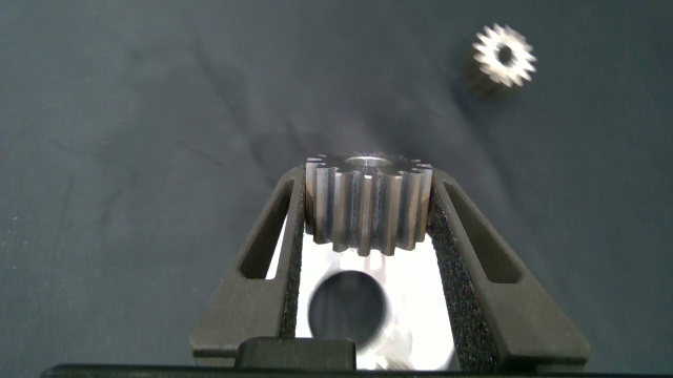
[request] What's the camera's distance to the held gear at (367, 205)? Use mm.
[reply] ~103 millimeters
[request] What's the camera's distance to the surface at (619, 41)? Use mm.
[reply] ~279 millimeters
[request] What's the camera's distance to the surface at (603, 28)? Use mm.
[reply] ~277 millimeters
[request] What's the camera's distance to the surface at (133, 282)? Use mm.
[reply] ~191 millimeters
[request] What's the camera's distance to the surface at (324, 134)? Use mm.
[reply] ~224 millimeters
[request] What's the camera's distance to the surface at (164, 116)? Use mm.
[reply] ~207 millimeters
